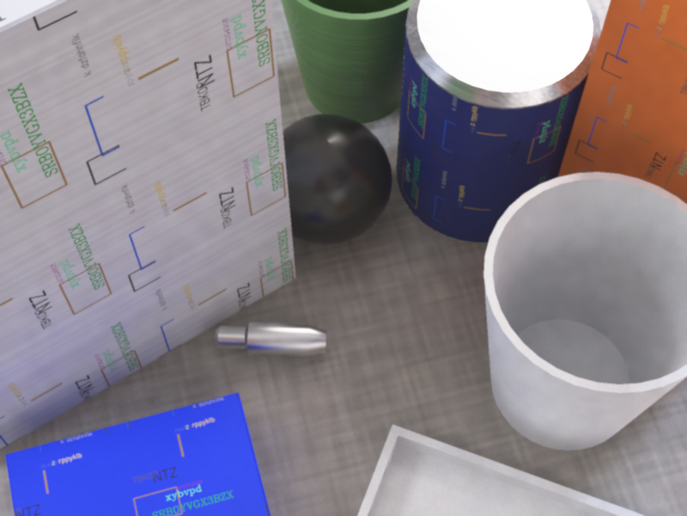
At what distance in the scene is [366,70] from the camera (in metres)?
0.498

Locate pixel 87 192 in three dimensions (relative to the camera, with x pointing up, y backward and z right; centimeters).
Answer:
(2.1, -36.5, -8.2)

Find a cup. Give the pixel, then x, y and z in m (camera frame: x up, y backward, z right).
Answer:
[586,306], at (-0.020, -0.479, 0.101)

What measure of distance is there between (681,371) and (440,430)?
12.1cm

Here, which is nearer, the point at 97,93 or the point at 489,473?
the point at 97,93

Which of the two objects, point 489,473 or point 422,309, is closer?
point 489,473

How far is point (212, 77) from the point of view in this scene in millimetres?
356

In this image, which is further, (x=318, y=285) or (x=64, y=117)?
(x=318, y=285)

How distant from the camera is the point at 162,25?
32.4cm

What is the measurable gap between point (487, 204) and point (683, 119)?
0.321 ft

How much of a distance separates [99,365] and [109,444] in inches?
1.40

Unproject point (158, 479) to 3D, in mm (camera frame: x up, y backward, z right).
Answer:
(-84, -433, -70)

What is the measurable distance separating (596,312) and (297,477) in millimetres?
142

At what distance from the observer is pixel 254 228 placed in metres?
0.447

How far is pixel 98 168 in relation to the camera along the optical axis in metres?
0.358

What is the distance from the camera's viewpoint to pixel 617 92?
414 mm

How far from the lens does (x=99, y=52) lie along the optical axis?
0.318m

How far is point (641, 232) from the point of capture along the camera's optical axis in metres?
0.431
